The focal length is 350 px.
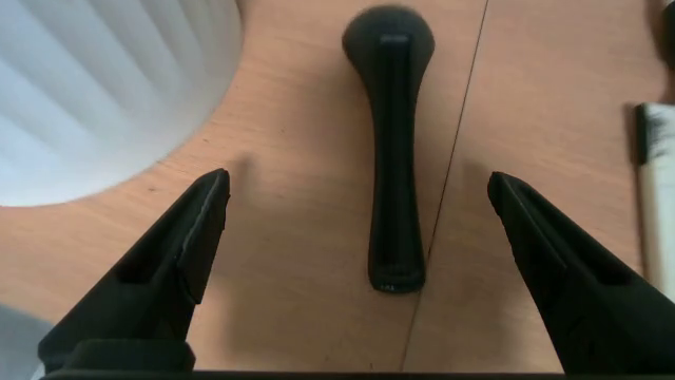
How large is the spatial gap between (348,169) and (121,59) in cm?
10.4

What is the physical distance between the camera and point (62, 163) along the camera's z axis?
139 mm

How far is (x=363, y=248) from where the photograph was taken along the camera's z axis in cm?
16.8

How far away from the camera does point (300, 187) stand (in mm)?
174

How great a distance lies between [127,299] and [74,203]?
0.453ft

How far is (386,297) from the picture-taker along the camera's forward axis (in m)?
0.160

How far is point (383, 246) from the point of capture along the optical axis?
153 mm

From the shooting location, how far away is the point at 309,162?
0.575 ft

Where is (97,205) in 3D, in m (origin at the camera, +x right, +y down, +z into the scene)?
(-0.121, 0.008, 0.174)

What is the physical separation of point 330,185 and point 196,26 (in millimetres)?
91

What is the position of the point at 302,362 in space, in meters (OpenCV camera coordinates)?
(-0.015, 0.076, 0.151)

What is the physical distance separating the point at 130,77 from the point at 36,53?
0.095 ft

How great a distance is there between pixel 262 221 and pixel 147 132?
0.065 m

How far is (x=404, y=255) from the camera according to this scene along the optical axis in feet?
0.494

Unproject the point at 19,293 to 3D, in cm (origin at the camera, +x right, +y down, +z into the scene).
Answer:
(-14.9, 4.9, 16.2)

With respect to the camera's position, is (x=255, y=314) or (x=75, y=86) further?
(x=255, y=314)

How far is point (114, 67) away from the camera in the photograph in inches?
4.62

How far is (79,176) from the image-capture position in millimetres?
152

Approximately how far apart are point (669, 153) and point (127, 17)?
246 mm

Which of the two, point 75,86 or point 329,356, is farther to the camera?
point 329,356
